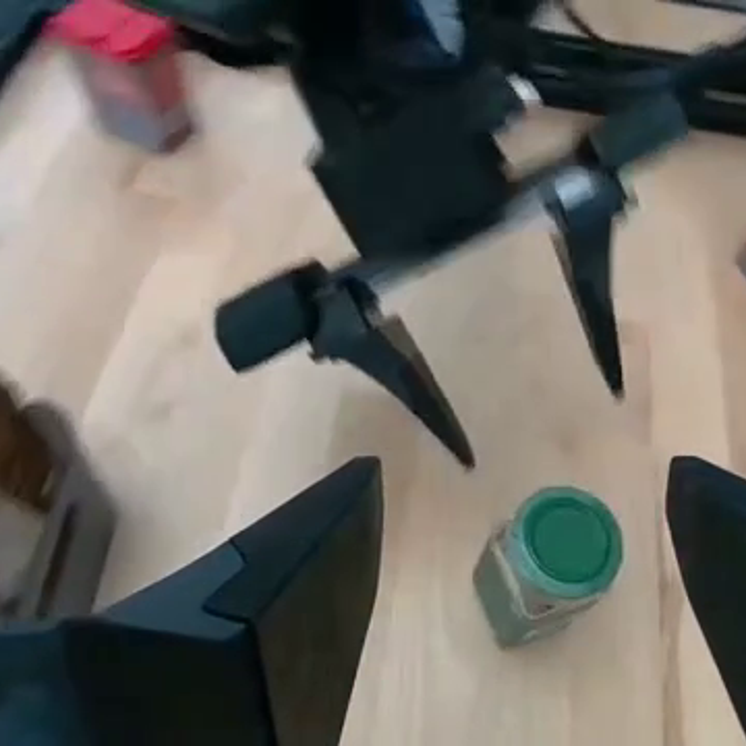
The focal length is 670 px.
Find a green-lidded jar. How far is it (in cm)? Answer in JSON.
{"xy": [550, 560], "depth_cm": 25.4}
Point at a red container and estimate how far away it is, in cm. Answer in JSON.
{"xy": [117, 38], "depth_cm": 41.3}
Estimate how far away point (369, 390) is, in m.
0.401
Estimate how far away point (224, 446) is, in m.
0.375
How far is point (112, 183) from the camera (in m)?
0.461
